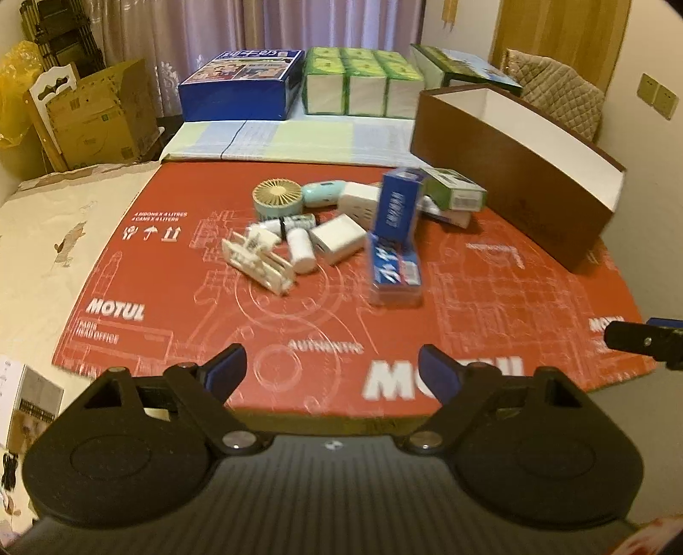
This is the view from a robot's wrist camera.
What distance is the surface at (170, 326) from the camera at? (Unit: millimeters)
about 291 mm

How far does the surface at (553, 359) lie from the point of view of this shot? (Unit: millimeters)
about 278 mm

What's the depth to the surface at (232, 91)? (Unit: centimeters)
about 52.4 cm

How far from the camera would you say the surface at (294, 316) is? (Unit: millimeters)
about 308 mm

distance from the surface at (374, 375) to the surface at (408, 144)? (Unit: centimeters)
about 43.0 cm

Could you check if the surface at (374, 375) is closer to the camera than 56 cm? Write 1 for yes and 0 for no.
1

